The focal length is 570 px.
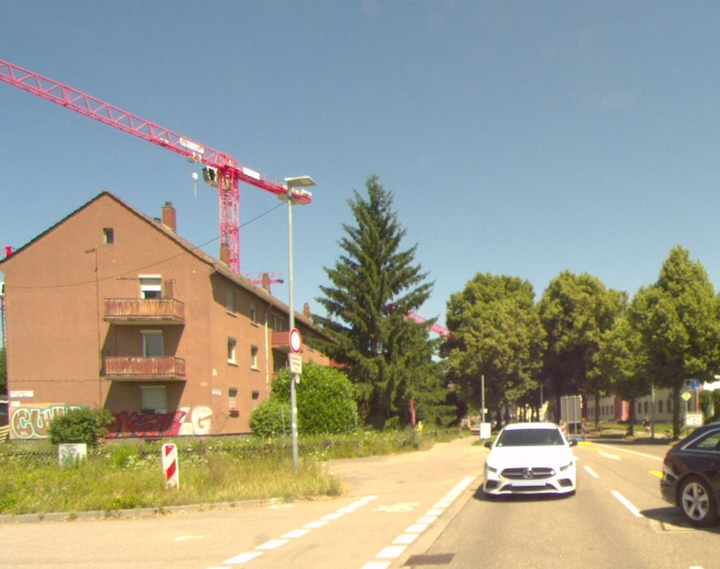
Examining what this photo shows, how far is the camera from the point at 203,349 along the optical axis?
32.2 m

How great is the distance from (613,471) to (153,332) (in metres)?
24.8

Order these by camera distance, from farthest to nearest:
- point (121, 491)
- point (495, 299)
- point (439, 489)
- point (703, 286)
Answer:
point (495, 299) > point (703, 286) > point (439, 489) > point (121, 491)

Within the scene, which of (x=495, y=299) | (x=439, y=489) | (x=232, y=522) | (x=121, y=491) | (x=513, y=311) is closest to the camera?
(x=232, y=522)

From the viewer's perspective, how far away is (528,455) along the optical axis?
1036 centimetres

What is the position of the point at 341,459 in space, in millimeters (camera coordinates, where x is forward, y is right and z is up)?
(22612, -750, -6651)

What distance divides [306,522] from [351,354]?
26862mm

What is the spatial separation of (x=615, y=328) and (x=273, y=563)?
46.9 metres

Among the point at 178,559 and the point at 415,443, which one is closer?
the point at 178,559

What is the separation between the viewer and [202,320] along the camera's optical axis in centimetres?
3253

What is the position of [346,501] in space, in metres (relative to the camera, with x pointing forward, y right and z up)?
(12.00, -0.34, -4.46)

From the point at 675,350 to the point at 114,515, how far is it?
26.3m

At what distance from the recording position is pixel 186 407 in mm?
31712

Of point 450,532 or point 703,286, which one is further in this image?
point 703,286

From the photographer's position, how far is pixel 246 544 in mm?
8674

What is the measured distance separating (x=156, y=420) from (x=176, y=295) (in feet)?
20.7

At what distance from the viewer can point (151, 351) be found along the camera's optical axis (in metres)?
36.5

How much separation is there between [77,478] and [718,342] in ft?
93.1

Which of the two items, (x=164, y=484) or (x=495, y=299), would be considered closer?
(x=164, y=484)

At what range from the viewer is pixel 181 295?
33.4 meters

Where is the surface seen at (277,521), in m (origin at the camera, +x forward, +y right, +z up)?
(10.46, -1.47, -4.15)

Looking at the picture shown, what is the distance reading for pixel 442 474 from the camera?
15.7 metres

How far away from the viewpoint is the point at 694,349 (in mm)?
27331
